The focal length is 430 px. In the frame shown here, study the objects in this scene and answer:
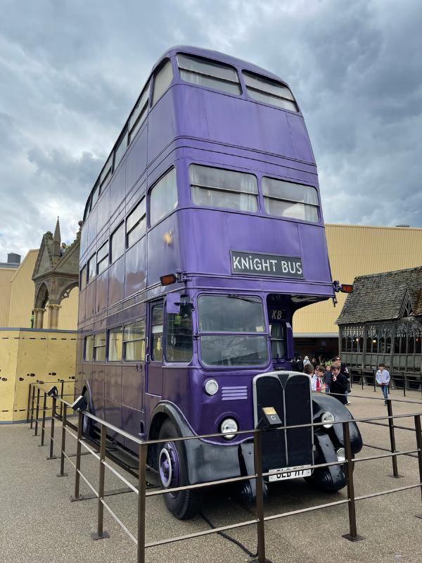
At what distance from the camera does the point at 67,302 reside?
3806cm

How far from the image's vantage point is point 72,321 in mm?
38031

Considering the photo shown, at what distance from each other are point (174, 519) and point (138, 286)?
3.30m

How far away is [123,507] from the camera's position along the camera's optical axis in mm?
5199

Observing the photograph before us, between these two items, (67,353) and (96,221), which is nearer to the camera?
(96,221)

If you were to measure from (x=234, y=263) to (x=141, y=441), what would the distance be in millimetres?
2728

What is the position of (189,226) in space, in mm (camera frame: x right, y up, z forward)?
(-263, 669, 5273)

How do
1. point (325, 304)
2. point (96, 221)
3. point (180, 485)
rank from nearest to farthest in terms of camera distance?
point (180, 485), point (96, 221), point (325, 304)

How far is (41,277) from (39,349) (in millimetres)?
11245

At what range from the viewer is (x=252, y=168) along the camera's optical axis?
6020mm

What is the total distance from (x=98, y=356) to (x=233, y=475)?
5680mm

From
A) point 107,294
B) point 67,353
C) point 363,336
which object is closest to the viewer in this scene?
point 107,294

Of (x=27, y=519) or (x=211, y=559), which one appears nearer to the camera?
(x=211, y=559)

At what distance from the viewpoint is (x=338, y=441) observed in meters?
5.51

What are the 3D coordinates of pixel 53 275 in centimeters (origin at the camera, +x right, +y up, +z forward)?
(-807, 31, 2205)

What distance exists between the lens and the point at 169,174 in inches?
229

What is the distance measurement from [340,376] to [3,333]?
9346 millimetres

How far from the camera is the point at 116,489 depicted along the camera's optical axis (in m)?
5.88

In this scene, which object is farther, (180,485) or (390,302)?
(390,302)

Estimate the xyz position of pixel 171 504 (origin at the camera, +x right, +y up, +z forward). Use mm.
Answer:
(-452, -2541, 4887)

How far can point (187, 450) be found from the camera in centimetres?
455

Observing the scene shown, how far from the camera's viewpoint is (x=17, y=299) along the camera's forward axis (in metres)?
39.9

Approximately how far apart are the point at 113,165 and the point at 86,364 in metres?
4.91
